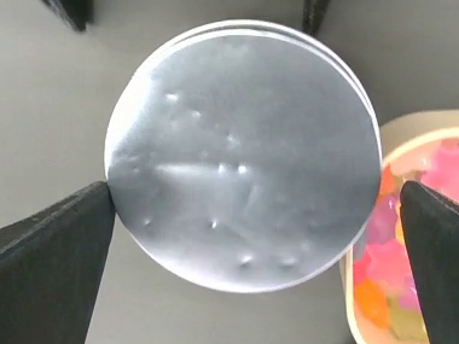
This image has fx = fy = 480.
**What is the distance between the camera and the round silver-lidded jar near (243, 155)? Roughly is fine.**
roughly 13 cm

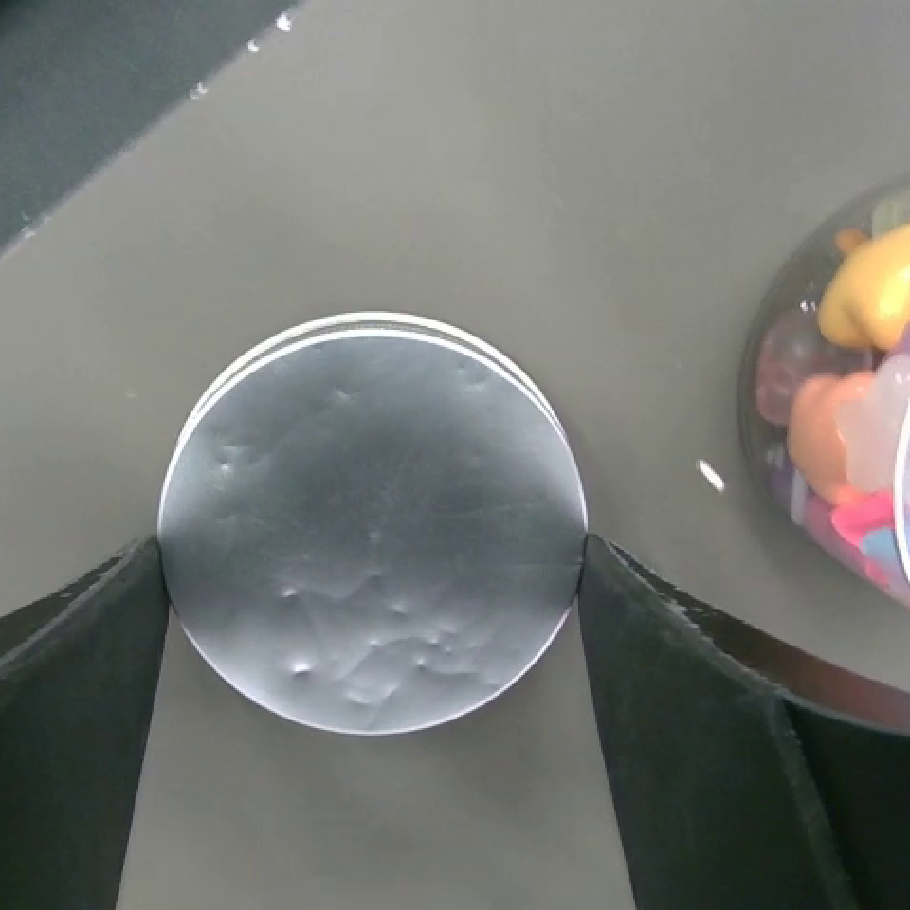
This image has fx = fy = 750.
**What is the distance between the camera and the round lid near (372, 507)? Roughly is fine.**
roughly 13 cm

